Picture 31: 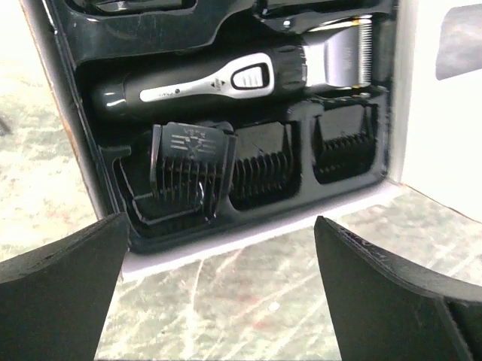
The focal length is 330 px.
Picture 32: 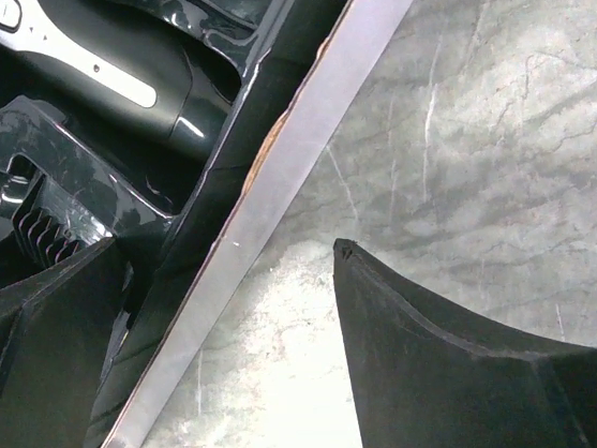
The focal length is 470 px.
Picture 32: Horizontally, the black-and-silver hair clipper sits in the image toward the left.
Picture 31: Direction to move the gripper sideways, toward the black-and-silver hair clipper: right.
